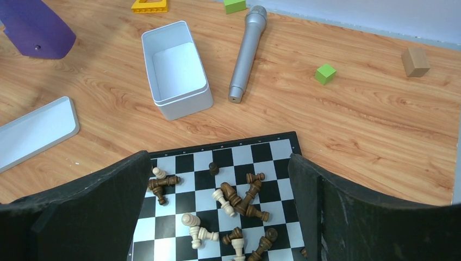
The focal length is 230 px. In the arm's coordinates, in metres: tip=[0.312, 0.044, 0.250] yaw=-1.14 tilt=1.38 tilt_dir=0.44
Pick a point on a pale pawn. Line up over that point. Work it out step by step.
Pale pawn: pixel (218, 197)
Going straight down, the gripper lands at: (238, 212)
Gap right in the picture: about -0.029 m
Gap up in the picture: about 0.022 m
Picture right, in the arm's axes = (cos(yaw), sin(yaw)) = (cos(-1.14), sin(-1.14)) = (0.418, -0.909)
Picture up, in the arm's axes = (-sin(yaw), cos(yaw)) = (0.909, 0.418)
Move = gap right * picture right + gap up * picture up = -0.029 * (0.418, -0.909) + 0.022 * (0.909, 0.418) = (0.008, 0.036) m
Target = tip + move = (0.312, 0.044) + (0.008, 0.036) = (0.320, 0.080) m
Length of the move = sqrt(0.008^2 + 0.036^2) = 0.037 m
Lined up already (within 0.02 m)? 0.037 >= 0.02, so no
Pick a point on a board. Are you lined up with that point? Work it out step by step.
Board: pixel (258, 154)
Going straight down, the gripper lands at: (238, 212)
Gap right in the picture: about 0.034 m
Gap up in the picture: about 0.090 m
Picture right, in the arm's axes = (cos(yaw), sin(yaw)) = (cos(-1.14), sin(-1.14)) = (0.418, -0.909)
Picture up, in the arm's axes = (-sin(yaw), cos(yaw)) = (0.909, 0.418)
Move = gap right * picture right + gap up * picture up = 0.034 * (0.418, -0.909) + 0.090 * (0.909, 0.418) = (0.096, 0.007) m
Target = tip + move = (0.312, 0.044) + (0.096, 0.007) = (0.408, 0.051) m
Length of the move = sqrt(0.096^2 + 0.007^2) = 0.096 m
Lined up (within 0.02 m)? 0.096 >= 0.02, so no
